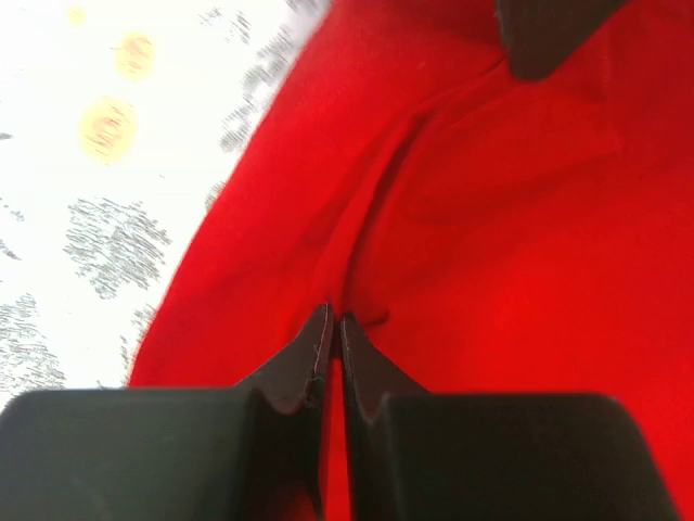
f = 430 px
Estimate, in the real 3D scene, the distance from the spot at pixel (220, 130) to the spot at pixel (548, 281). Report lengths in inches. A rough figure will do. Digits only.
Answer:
7
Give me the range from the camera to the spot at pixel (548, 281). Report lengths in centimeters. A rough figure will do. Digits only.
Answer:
20
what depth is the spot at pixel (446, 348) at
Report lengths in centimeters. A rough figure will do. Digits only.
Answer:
21
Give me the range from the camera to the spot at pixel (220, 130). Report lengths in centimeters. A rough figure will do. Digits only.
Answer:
21
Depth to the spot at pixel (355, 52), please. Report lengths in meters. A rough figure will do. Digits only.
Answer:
0.18
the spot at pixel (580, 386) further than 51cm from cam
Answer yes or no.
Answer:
No
